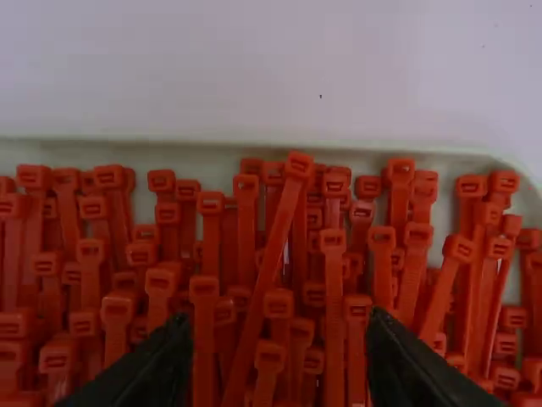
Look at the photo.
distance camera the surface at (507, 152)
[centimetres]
approx. 14.2 centimetres
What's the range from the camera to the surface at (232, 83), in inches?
approx. 5.4 inches
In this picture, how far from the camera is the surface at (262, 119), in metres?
approx. 0.136 metres
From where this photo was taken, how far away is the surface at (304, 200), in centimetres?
approx. 11.8 centimetres
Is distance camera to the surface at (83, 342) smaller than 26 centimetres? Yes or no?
yes
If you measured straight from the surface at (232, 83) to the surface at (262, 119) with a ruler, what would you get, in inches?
approx. 0.8 inches
